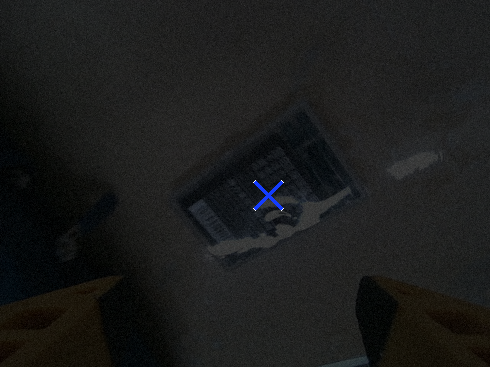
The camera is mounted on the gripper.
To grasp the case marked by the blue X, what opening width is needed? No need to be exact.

6 centimetres

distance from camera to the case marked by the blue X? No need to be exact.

16 centimetres

